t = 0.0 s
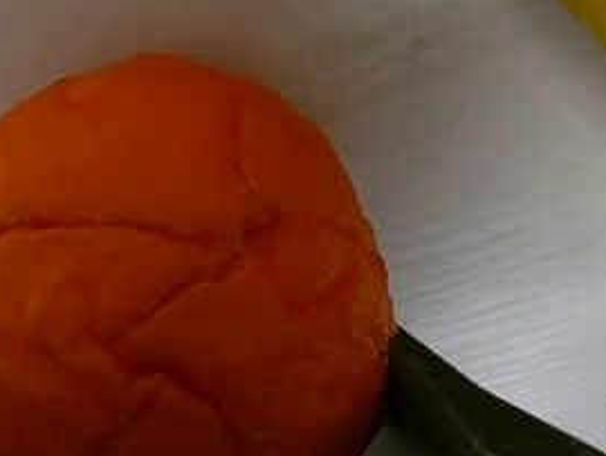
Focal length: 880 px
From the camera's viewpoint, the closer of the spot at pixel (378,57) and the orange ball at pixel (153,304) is the orange ball at pixel (153,304).
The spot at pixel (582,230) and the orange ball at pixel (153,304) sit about 93 mm from each other.
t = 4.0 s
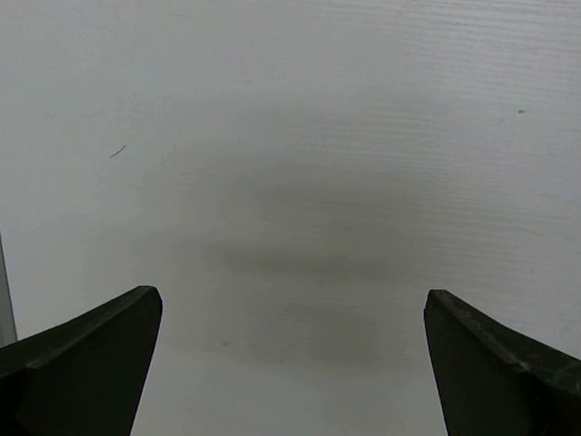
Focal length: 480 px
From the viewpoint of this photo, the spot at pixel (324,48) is 246 mm away.
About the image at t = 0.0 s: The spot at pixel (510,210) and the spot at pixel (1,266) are 93 mm apart.
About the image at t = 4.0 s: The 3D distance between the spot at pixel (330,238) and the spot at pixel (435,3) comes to 131 mm.
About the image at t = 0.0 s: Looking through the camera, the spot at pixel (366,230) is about 121 mm away.
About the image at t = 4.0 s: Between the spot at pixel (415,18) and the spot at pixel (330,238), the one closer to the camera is the spot at pixel (415,18).
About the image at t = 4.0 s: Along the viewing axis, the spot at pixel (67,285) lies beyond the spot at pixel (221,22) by 67 mm.
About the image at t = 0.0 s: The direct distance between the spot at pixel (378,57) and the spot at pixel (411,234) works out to 39 mm.
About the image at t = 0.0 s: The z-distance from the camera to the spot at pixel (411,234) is 162 mm.
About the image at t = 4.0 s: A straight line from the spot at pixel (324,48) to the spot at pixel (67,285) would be 223 mm long.
